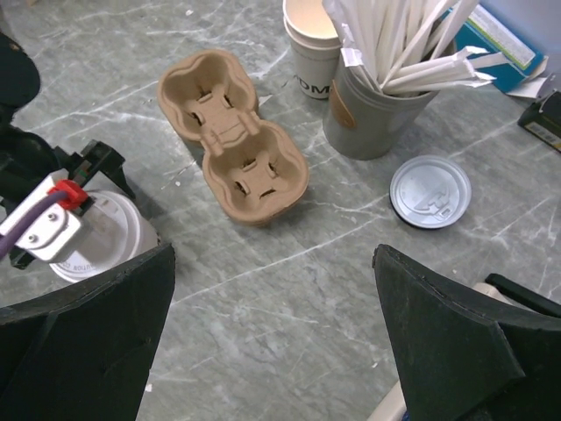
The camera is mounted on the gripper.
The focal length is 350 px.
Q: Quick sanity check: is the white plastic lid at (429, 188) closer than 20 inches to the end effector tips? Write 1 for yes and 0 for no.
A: 1
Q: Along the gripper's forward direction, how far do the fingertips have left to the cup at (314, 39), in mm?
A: about 277 millimetres
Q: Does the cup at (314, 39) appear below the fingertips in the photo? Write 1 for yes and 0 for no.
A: 0
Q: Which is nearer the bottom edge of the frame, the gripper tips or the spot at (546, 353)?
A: the spot at (546, 353)
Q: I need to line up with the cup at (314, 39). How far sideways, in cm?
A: 3.1 centimetres right
